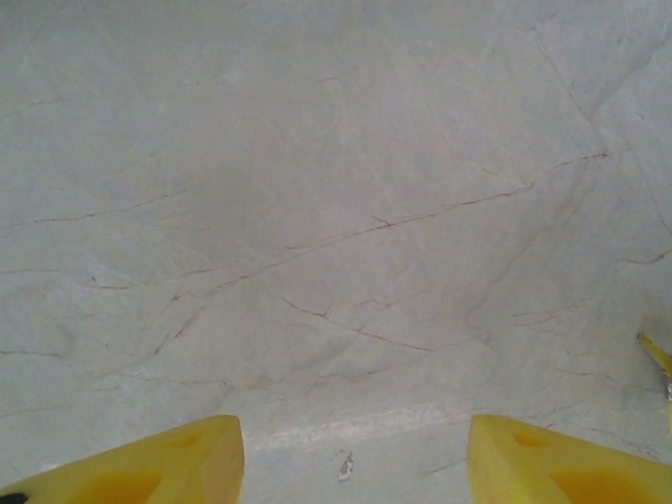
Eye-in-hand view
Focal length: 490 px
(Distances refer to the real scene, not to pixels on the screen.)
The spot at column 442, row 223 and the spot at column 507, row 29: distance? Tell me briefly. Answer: About 0.075 metres.
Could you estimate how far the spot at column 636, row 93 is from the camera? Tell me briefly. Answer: Its depth is about 0.195 metres.
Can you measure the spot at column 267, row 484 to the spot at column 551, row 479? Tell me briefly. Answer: Just about 0.133 metres.
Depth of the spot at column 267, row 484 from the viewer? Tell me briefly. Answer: Roughly 0.175 metres from the viewpoint.
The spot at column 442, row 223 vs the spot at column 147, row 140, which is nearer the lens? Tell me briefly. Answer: the spot at column 147, row 140
